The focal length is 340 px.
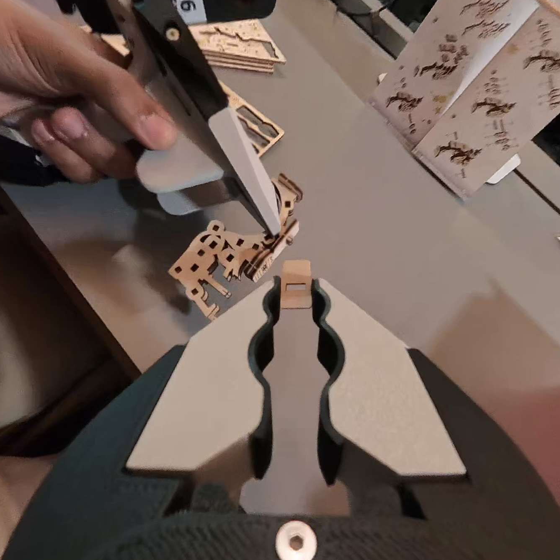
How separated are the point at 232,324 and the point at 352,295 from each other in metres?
0.168

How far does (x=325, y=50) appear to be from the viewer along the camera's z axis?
48.7 centimetres

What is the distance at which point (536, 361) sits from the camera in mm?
286

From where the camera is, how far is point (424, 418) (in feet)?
0.228

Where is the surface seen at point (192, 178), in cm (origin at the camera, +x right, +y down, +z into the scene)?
(-4.4, -5.1, 18.3)

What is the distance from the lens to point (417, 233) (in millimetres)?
331

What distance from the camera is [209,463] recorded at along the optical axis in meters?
0.062

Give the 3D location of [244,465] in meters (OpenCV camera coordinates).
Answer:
(-0.007, 0.039, 0.067)

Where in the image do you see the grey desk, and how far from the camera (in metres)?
(396, 213), 0.336 metres

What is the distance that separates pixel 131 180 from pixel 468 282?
0.982 feet

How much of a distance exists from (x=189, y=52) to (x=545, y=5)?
38.7 cm

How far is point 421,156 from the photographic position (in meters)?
0.408

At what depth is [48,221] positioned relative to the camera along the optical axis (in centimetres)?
20.6

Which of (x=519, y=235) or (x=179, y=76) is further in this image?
(x=519, y=235)

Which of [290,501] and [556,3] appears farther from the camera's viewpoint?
[556,3]

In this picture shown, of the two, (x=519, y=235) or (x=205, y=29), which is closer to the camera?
(x=205, y=29)

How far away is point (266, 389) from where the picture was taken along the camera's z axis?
7.9 centimetres

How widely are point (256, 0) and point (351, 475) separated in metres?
0.275
